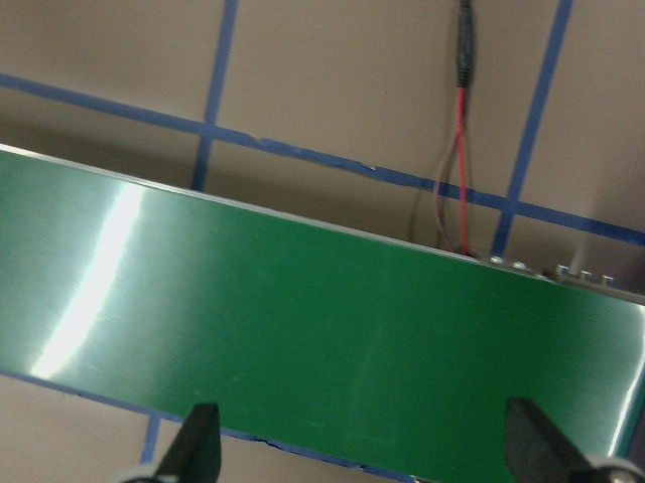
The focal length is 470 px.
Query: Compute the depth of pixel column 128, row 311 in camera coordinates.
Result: 12.4 inches
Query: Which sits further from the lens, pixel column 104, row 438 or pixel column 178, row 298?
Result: pixel column 104, row 438
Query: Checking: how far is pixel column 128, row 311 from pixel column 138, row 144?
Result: 5.3 inches
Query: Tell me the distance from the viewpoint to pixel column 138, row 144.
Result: 14.5 inches
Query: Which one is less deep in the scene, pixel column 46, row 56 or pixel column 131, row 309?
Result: pixel column 131, row 309
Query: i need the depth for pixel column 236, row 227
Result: 11.9 inches
